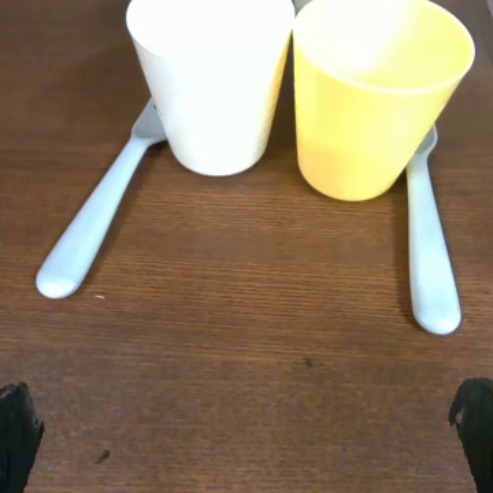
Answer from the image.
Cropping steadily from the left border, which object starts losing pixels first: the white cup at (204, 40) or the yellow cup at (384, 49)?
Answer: the white cup
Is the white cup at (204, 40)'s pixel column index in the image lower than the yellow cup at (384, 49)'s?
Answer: yes
